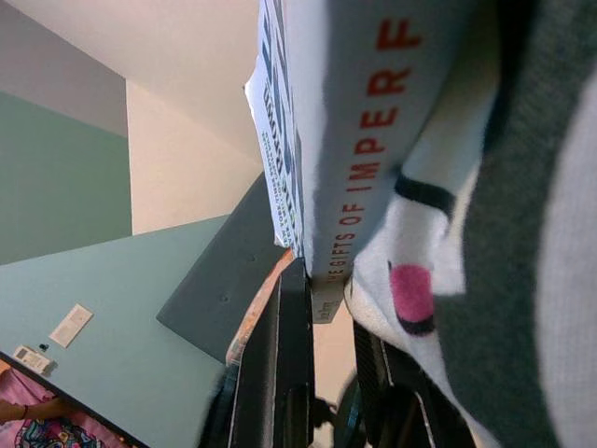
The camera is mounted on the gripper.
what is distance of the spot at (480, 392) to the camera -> Depth: 5.9 cm.
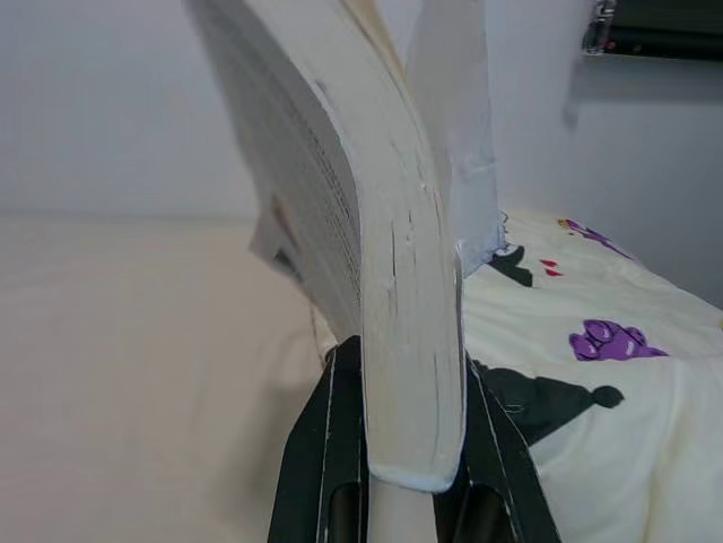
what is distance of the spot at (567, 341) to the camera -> Depth: 43.4 cm.
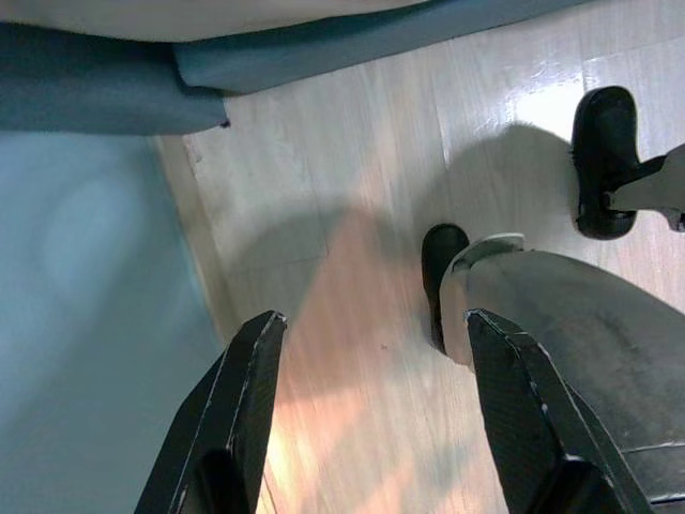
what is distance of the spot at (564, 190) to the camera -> Depth: 59.2 cm.
